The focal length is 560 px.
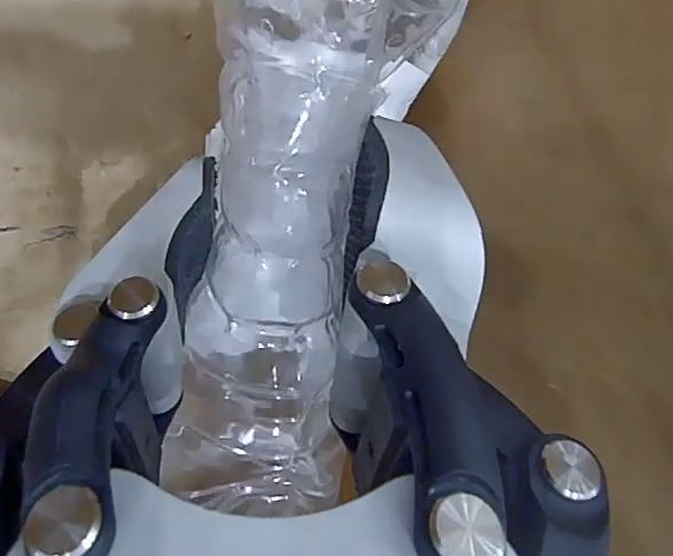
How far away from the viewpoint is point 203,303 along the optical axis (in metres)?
0.120

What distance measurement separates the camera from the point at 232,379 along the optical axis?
125mm

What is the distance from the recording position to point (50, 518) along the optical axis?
0.066 m

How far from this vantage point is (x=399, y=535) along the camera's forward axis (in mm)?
73

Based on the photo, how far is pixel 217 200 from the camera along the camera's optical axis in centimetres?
11.9

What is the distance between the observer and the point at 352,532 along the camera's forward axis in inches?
2.87

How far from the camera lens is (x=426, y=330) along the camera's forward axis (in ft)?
0.287

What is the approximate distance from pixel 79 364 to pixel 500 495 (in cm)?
5.8

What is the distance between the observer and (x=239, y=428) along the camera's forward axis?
12.8cm

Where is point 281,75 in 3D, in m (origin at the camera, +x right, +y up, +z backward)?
(-0.013, 0.040, -0.107)

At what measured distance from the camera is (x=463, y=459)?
0.248 feet

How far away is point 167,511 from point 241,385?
5.4cm

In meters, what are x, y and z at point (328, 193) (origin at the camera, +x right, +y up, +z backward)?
(-0.004, 0.017, -0.119)

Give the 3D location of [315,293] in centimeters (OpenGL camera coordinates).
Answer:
(-0.6, -0.4, -12.3)
